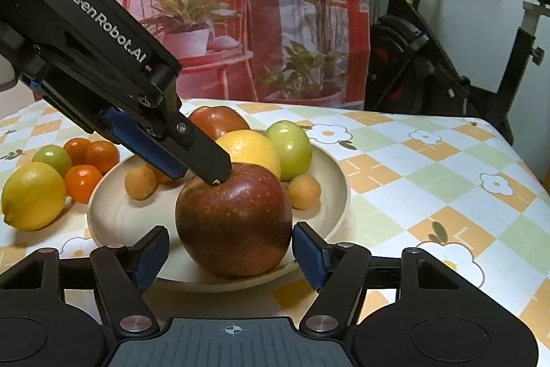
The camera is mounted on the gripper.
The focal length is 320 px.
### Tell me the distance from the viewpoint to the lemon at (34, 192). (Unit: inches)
Around 8.7 in.

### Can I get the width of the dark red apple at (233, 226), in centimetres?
Maybe 5.2 cm.

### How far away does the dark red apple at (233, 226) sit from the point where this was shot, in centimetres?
Roughly 12.8 cm from the viewpoint.

